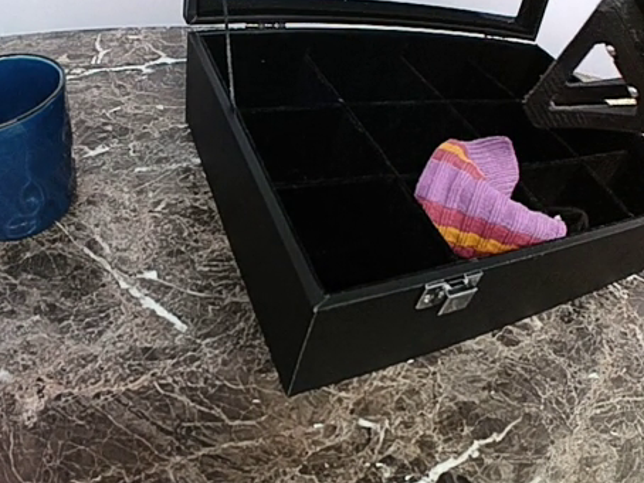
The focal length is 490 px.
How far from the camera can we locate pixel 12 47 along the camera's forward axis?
0.413 meters

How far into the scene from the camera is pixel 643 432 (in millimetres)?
244

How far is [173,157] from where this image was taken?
0.332m

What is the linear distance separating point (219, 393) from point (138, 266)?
0.090m

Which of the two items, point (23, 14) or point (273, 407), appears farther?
point (23, 14)

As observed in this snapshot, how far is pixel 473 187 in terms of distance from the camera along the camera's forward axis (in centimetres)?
25.0

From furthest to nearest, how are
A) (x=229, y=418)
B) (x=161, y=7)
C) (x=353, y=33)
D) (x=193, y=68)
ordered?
(x=161, y=7)
(x=353, y=33)
(x=193, y=68)
(x=229, y=418)

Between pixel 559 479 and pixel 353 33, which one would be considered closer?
pixel 559 479

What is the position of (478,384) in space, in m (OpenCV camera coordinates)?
(0.087, 0.079, 0.252)

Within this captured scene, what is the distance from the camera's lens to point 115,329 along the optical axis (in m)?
0.233

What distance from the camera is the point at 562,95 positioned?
21.9 centimetres

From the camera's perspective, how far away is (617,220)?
0.313 meters

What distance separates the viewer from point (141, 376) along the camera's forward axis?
219mm

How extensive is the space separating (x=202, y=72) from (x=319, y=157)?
0.098 metres

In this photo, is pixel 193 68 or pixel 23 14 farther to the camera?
pixel 23 14

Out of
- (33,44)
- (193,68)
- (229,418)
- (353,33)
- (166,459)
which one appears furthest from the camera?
(33,44)

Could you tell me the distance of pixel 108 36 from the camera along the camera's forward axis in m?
0.449

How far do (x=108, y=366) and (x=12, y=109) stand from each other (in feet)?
0.595

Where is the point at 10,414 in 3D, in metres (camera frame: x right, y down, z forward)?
(-0.148, 0.082, 0.189)

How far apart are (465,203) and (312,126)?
0.118 metres

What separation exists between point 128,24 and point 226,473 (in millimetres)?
494

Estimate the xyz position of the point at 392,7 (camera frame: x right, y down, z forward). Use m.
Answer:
(0.061, -0.201, 0.383)

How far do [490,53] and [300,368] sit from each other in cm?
34.5
